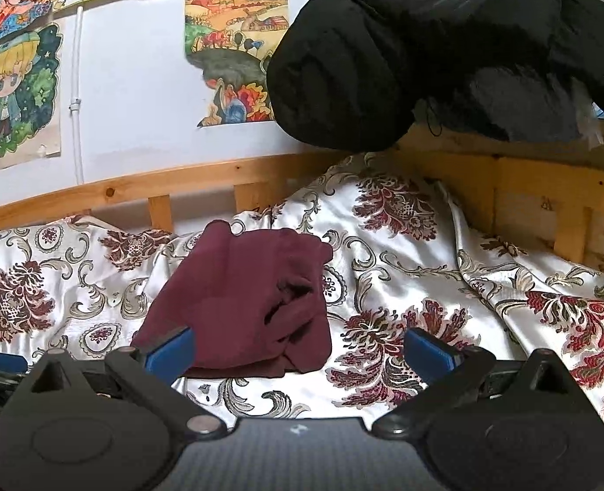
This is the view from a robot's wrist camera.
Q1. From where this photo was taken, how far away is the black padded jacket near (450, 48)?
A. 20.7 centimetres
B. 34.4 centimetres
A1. B.

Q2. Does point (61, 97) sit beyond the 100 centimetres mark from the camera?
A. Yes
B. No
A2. B.

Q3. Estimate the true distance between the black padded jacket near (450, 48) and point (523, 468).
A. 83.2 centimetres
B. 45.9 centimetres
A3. B.

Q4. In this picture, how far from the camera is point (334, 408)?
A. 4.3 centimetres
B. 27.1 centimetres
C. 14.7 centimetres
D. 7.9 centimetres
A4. B.

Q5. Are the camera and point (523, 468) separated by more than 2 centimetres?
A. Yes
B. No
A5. A.

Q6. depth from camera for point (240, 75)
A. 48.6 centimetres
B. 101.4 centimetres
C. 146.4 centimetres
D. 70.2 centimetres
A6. D.

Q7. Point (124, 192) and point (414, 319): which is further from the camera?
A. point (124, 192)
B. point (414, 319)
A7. A.

